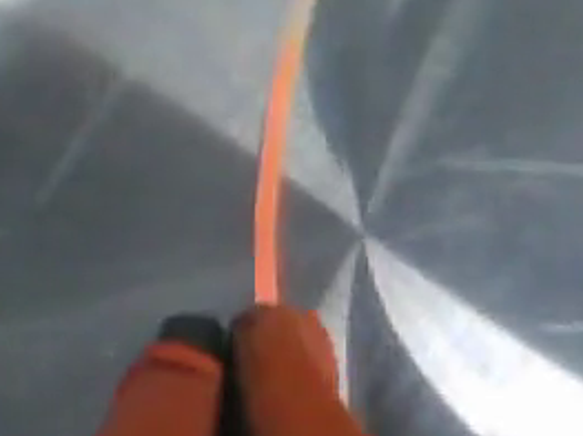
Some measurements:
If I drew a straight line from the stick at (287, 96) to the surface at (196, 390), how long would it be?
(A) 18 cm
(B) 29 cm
(A) 18 cm
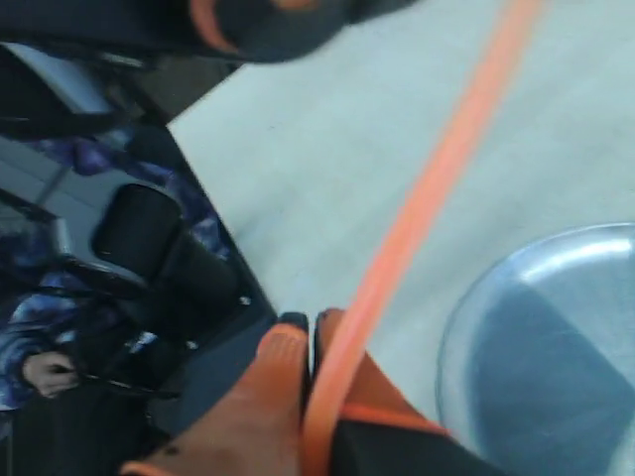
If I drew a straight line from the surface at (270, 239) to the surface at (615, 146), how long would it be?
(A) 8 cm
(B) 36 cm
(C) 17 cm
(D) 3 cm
(B) 36 cm
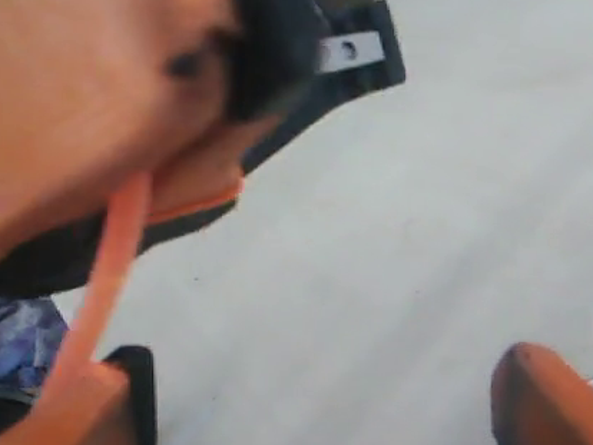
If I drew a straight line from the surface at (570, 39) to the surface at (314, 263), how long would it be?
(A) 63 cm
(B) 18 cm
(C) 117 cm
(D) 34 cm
(D) 34 cm
